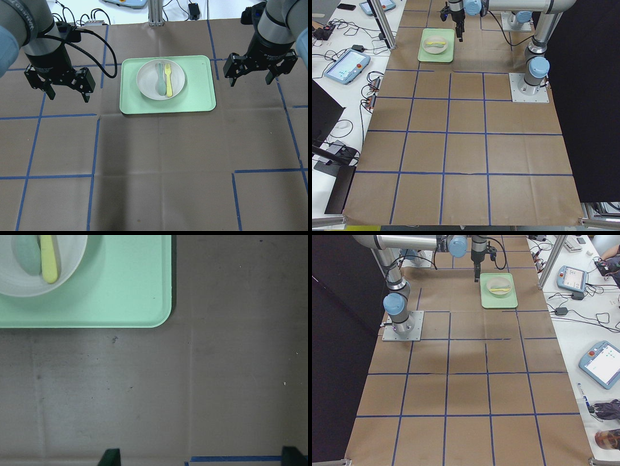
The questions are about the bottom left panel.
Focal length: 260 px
Prompt: Tell me how to nudge the arm so it's aiming right at the fork at pixel x=48, y=254.
Response: Shift it 204 mm to the left and 184 mm up.

Prompt: Which way to the tray at pixel x=110, y=301 from the tool tip, left or right?
Response: My answer: left.

Prompt: Relative to my gripper, is the plate at pixel x=67, y=264 on the left or the right?
Response: Should be left.

Prompt: up or down in the cam view to aim at the plate at pixel x=67, y=264
Response: Up from the camera's view.

Prompt: Along the approach direction, how far is the fork at pixel x=48, y=254 past the fingertips?
Response: The fork at pixel x=48, y=254: 244 mm.

Prompt: Relative to the claw's center line in the wrist camera, how far up or down is the tray at pixel x=110, y=301?
Response: Shift 118 mm up to line up.

